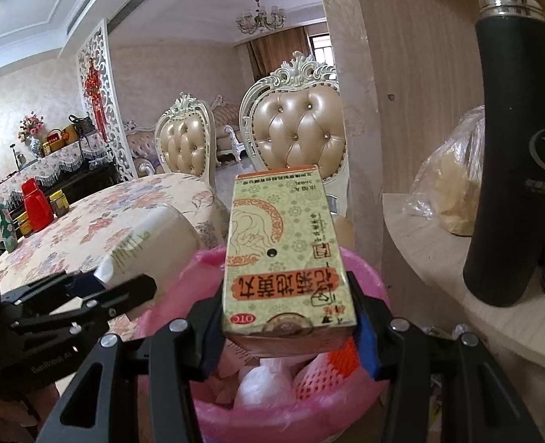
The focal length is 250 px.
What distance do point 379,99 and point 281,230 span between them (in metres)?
0.257

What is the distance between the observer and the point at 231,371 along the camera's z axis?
265 mm

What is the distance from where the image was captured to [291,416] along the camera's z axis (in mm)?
111

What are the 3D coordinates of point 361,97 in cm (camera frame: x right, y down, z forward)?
(11.8, -16.8, 28.9)

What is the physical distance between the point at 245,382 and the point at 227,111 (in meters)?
5.265

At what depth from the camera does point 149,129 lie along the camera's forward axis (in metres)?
3.296

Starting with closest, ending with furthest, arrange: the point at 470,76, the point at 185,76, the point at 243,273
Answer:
the point at 243,273 < the point at 470,76 < the point at 185,76

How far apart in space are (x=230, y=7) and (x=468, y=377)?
4478 millimetres

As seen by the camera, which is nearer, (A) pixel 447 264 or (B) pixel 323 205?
(B) pixel 323 205

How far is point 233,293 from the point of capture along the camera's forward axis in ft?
0.316

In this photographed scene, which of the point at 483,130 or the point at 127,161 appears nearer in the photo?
the point at 483,130

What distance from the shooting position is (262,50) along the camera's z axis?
4.757m

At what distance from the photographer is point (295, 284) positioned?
9.5cm

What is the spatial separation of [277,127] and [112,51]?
3.634 meters

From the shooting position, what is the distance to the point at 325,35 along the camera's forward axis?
13.313 ft

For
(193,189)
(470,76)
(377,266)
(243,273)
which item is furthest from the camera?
(193,189)

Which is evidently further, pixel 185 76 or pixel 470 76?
pixel 185 76

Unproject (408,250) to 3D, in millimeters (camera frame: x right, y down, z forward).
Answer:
(132, 28, 214)

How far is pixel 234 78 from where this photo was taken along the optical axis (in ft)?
16.326

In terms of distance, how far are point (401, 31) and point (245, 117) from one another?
34.71 inches

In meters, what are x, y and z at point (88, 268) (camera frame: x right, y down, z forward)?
(-0.353, 0.090, 0.369)

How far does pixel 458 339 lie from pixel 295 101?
3.121 ft

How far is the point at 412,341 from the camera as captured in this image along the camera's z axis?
0.064 meters
